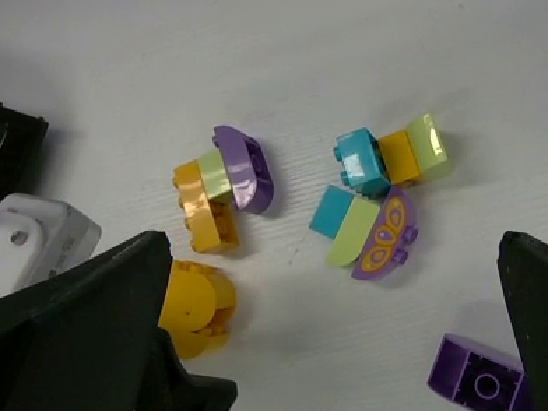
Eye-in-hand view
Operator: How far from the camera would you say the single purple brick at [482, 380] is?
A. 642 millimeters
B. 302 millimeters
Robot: B
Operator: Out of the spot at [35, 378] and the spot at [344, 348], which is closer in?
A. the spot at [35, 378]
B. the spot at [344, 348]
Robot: A
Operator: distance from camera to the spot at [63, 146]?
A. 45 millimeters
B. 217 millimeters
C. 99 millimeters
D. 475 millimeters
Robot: D
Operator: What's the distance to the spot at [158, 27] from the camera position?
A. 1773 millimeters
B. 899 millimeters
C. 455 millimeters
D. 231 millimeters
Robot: C
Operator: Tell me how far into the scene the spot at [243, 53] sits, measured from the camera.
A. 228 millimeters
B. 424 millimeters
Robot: B
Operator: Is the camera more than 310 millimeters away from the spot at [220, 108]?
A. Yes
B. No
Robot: A
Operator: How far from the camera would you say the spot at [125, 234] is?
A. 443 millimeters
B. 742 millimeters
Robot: A
